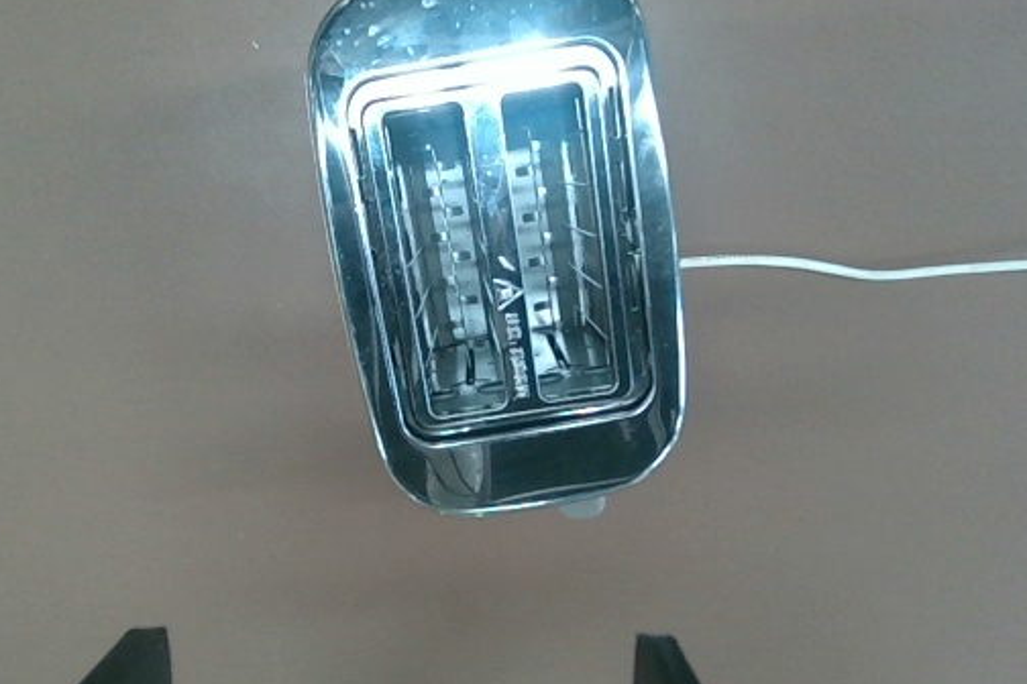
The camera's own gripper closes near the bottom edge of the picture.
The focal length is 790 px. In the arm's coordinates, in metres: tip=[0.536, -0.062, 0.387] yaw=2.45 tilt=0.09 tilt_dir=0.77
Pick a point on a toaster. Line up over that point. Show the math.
Toaster: pixel (496, 314)
Where the gripper would land: (438, 401)
Error right in the image ≈ 0.028 m
Error up in the image ≈ 0.040 m
Image right, in the arm's axes = (cos(yaw), sin(yaw)) = (cos(2.45), sin(2.45)) = (-0.770, 0.638)
Image up, in the arm's axes = (-sin(yaw), cos(yaw)) = (-0.638, -0.770)
Move = error right * image right + error up * image up = 0.028 * (-0.770, 0.638) + 0.040 * (-0.638, -0.770) = (-0.047, -0.013) m
Target = tip + move = (0.536, -0.062) + (-0.047, -0.013) = (0.489, -0.075) m
Distance to move = sqrt((-0.047)^2 + (-0.013)^2) = 0.049 m
Already lined up (within 0.02 m)? 0.049 >= 0.02, so no
